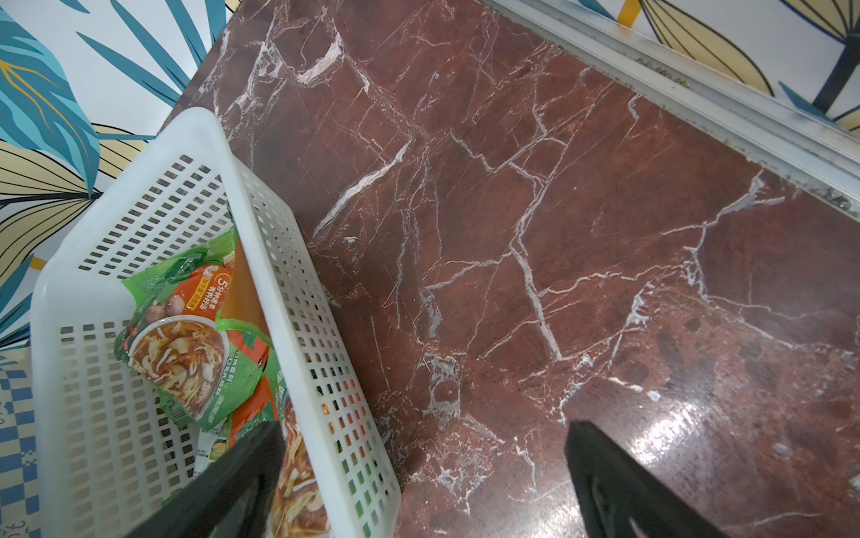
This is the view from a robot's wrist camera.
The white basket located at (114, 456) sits 33.3 cm from the gripper's fingertips.
